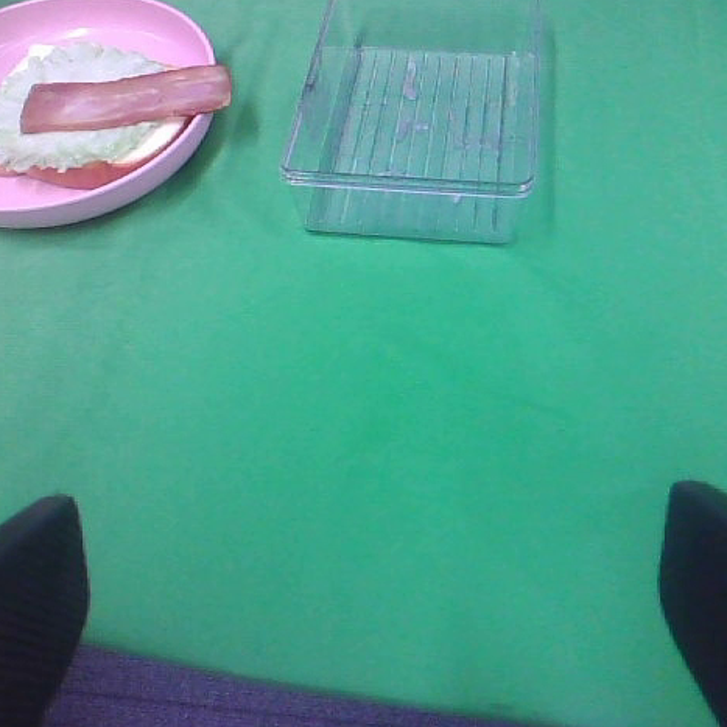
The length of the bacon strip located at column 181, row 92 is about 117 mm.
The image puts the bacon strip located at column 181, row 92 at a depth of 443 mm.
